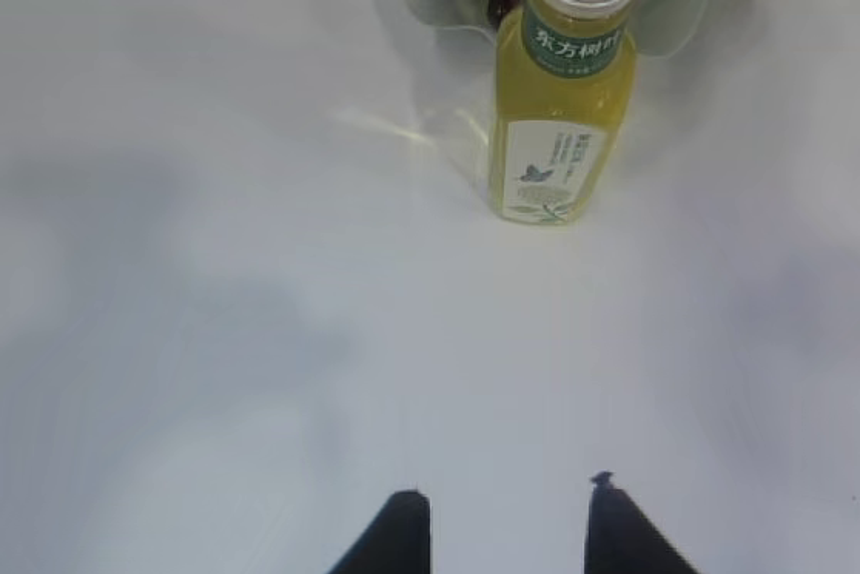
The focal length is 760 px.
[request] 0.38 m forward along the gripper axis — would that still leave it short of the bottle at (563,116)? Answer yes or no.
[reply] no
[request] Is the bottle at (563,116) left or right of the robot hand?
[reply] right
